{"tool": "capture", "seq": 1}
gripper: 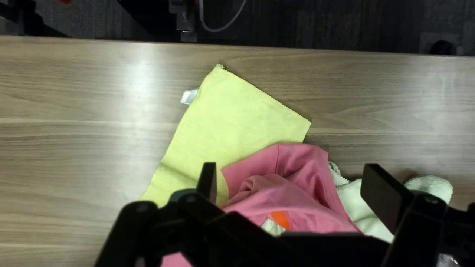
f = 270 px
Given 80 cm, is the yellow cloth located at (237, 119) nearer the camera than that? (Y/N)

Y.

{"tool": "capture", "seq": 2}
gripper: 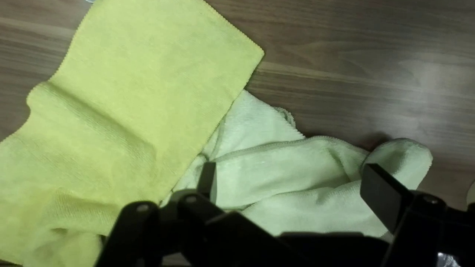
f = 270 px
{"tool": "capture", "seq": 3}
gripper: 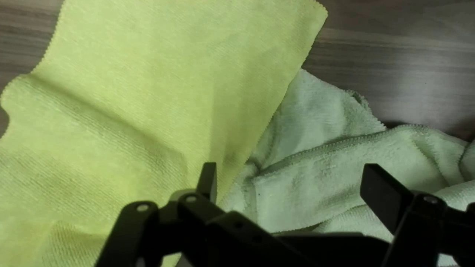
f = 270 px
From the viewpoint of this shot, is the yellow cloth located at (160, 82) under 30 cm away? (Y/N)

Y.

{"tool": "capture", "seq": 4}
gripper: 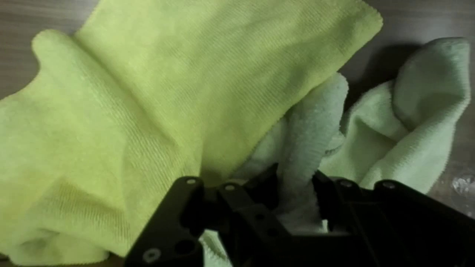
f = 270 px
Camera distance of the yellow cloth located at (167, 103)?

19 cm.

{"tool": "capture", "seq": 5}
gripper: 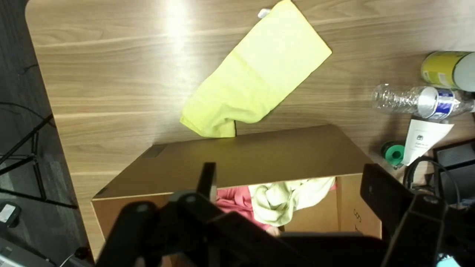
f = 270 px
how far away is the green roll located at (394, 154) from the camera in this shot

62 cm.

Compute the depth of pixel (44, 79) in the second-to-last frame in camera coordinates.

19 cm.

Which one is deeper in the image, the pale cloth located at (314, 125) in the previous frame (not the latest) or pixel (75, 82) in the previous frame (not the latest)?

Pixel (75, 82) in the previous frame (not the latest).

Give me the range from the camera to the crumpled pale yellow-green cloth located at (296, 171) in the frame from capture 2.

29 cm.

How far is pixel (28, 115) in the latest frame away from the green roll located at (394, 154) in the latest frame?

181 cm.

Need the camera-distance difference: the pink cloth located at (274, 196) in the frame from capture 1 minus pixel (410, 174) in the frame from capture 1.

-11 cm.

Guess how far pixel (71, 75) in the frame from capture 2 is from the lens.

26 cm.

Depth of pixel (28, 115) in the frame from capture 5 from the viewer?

154 cm.

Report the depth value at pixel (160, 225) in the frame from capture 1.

11 cm.

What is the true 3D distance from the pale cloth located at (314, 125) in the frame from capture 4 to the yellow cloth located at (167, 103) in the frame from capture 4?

11 cm.

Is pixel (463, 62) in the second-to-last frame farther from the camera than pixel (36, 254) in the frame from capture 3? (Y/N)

N.

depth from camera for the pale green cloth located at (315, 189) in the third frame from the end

21 cm.

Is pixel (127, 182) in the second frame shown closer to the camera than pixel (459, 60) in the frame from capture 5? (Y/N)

Y.

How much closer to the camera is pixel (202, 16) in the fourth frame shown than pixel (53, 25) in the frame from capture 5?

45 cm.

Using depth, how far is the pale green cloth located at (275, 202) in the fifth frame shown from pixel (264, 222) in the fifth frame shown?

6 cm.

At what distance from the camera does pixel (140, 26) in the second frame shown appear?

26 cm.

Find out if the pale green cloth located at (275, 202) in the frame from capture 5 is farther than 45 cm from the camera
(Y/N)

Y.

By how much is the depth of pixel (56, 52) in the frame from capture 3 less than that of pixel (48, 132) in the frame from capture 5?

136 cm.

